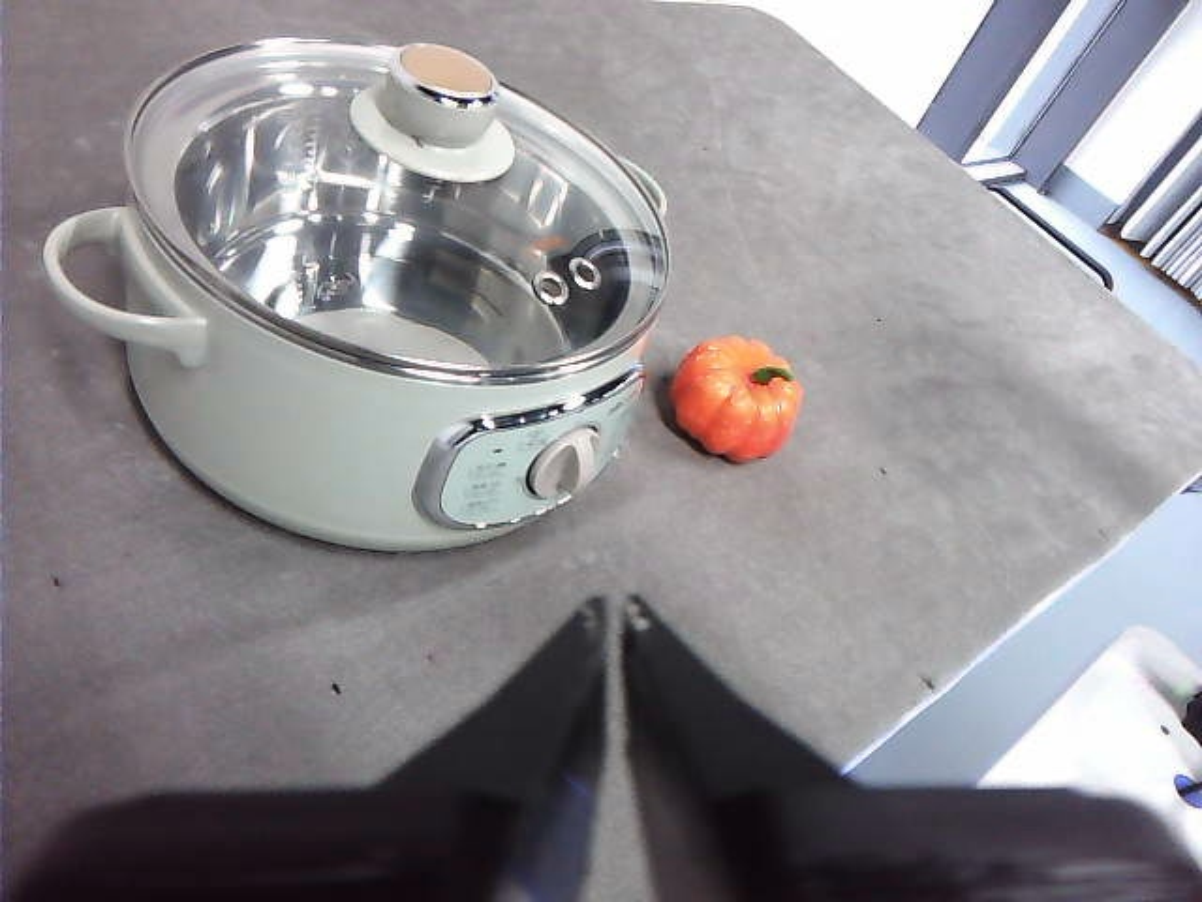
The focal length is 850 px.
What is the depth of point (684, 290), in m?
0.657
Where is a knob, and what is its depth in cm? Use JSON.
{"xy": [566, 465], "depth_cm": 38.0}
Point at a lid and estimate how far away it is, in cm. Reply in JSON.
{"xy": [385, 258], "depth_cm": 48.6}
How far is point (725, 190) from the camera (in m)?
0.779
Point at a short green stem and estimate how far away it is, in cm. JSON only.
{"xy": [765, 374], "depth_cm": 51.8}
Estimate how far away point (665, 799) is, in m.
0.092
